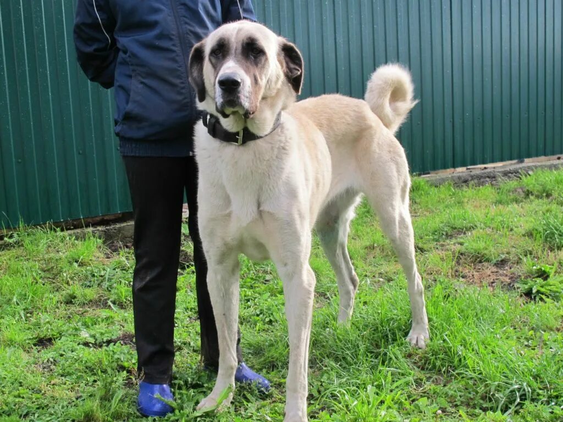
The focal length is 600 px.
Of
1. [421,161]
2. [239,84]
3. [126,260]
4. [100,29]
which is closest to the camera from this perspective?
[239,84]

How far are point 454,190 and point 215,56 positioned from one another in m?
4.86

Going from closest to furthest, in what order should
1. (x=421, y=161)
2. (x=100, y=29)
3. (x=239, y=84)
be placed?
(x=239, y=84) → (x=100, y=29) → (x=421, y=161)

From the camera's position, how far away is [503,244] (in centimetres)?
472

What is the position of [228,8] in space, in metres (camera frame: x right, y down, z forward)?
(-0.27, -1.03, 3.08)

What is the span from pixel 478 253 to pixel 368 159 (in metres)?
1.69

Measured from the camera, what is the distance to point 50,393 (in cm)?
290

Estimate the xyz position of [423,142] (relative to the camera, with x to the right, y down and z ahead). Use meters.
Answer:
(1.73, -0.84, 7.38)

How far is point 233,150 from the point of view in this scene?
2.63 metres

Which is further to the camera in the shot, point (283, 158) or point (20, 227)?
point (20, 227)

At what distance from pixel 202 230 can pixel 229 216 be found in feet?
0.53

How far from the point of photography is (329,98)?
361cm

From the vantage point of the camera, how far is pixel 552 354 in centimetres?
282

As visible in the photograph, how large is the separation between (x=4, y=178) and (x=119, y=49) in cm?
273

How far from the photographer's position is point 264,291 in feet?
13.9

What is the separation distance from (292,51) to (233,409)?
1668 mm

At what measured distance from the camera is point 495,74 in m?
7.90

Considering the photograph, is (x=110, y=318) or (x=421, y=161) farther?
(x=421, y=161)

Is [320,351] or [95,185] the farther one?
[95,185]

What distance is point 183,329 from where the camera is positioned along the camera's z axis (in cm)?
367

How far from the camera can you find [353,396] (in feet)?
8.97

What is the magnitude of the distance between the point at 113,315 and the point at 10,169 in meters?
1.95

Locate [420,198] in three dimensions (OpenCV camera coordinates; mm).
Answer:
(1491, -139, 6488)
